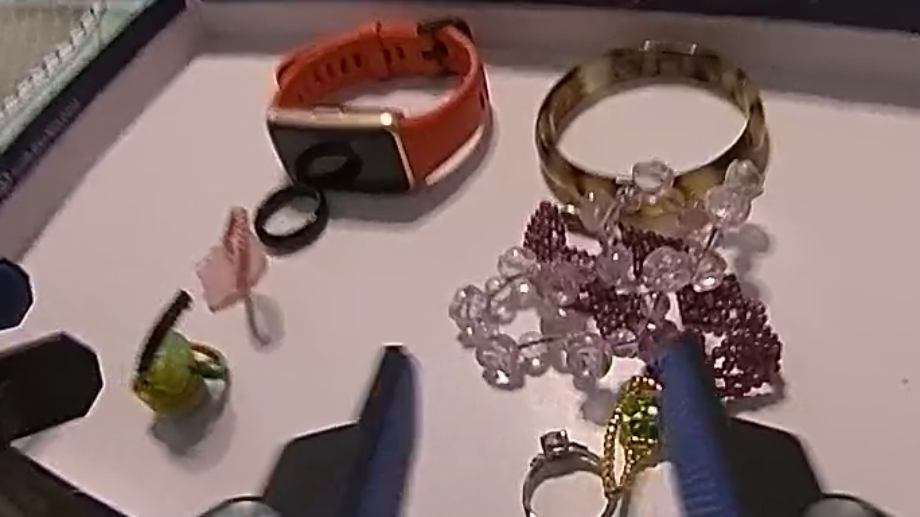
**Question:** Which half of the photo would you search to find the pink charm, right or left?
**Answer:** left

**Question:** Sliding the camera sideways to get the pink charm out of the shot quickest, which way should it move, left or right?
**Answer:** right

